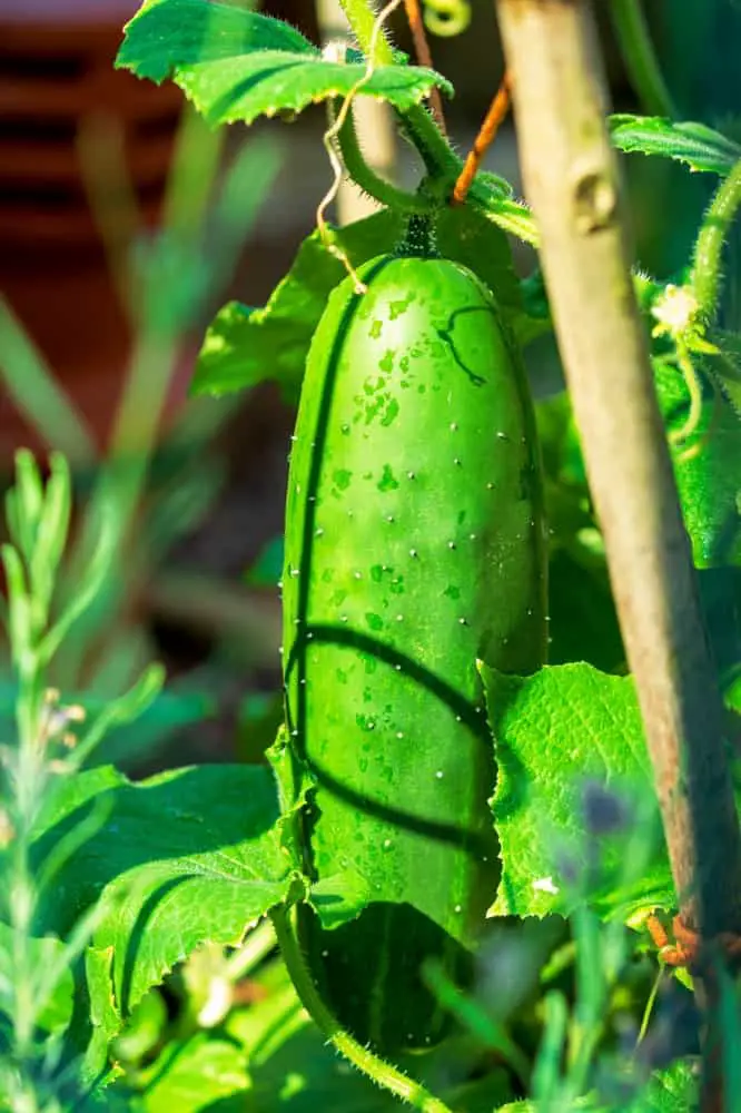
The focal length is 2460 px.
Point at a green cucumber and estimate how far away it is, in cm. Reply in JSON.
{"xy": [405, 629], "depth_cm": 48.9}
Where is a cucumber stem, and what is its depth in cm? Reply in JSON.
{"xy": [372, 177], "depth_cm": 48.0}
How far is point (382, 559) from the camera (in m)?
0.488
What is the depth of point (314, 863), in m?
0.509
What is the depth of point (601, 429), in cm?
34.7
